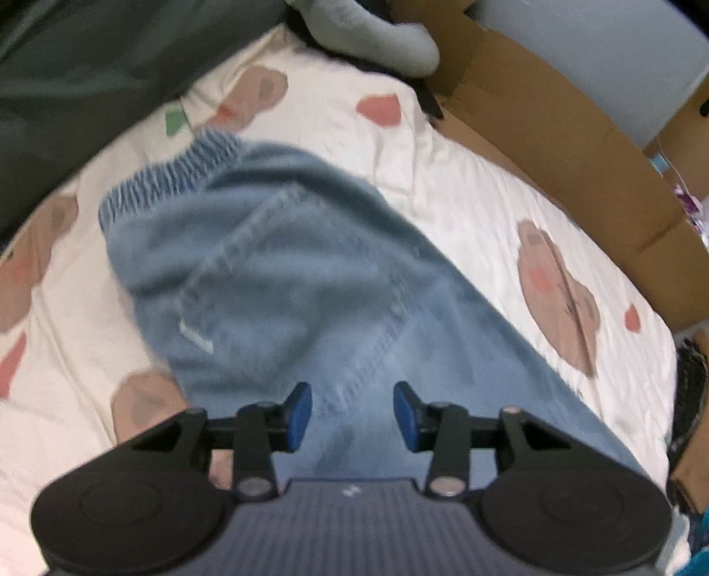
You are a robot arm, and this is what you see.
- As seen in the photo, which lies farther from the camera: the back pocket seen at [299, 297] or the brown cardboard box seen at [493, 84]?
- The brown cardboard box.
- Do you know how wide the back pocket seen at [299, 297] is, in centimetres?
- Probably around 14.1 cm.
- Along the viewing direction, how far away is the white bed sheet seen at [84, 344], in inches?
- The depth is 7.6 in.
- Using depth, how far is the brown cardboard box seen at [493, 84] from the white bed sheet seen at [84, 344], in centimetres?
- Best guess: 72.8 cm.
